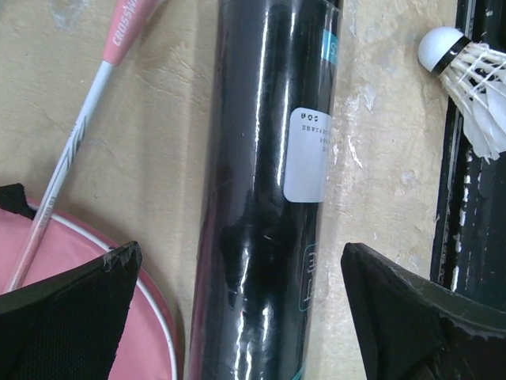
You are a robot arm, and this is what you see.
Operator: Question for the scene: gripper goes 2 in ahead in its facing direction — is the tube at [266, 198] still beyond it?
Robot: No
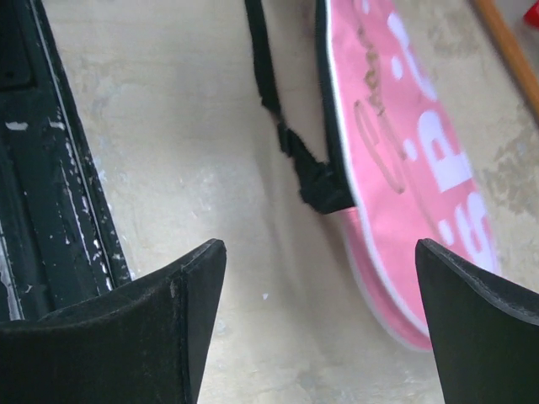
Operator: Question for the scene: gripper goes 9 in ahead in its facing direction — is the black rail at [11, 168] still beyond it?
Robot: No
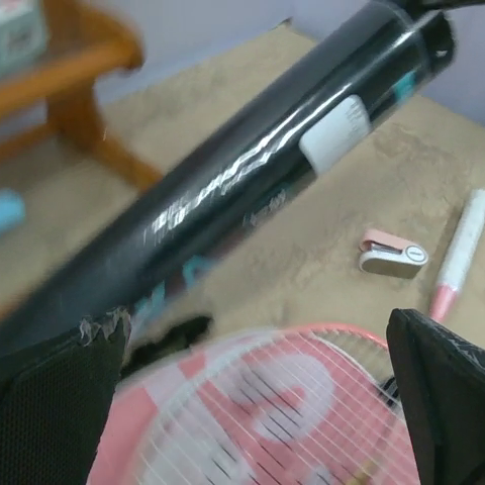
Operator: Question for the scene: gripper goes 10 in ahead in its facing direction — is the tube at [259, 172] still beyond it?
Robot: No
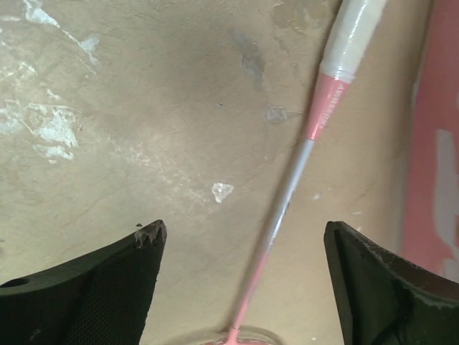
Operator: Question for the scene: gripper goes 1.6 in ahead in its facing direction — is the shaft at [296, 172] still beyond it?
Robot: Yes
